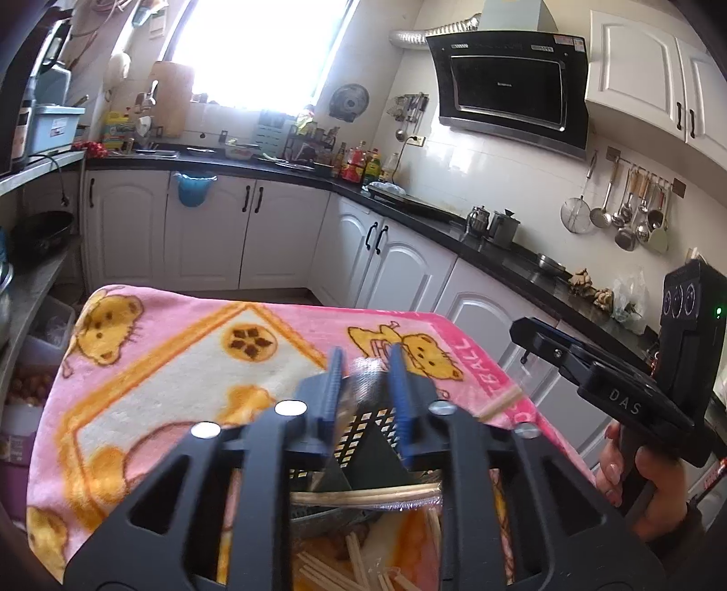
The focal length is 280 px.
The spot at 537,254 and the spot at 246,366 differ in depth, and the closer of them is the spot at 246,366.
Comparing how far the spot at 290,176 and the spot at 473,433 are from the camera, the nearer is the spot at 473,433.
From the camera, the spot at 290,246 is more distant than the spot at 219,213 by 32 centimeters.
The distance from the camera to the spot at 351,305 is 133 centimeters.
